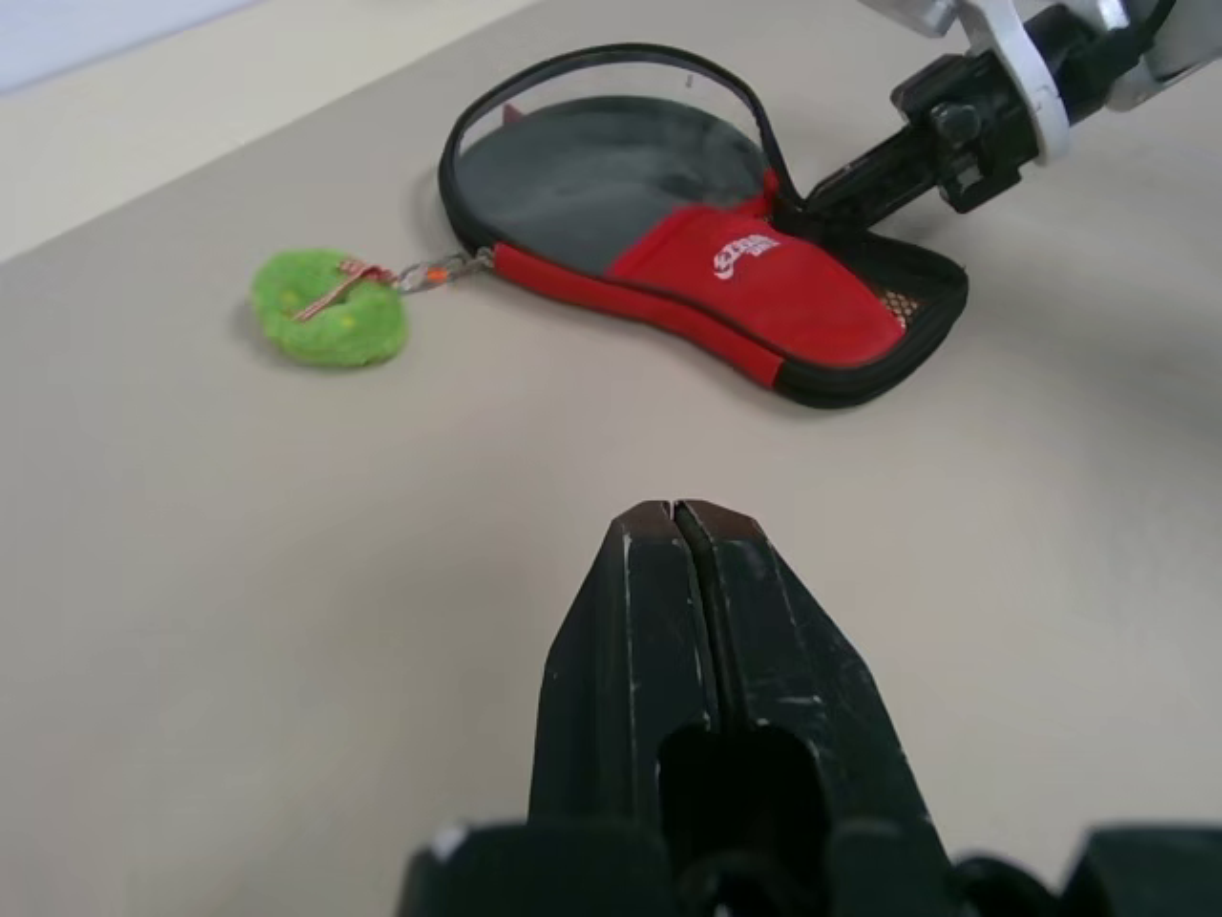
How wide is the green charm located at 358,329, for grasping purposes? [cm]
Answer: 6.2 cm.
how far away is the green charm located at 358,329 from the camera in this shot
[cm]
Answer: 31.2 cm.
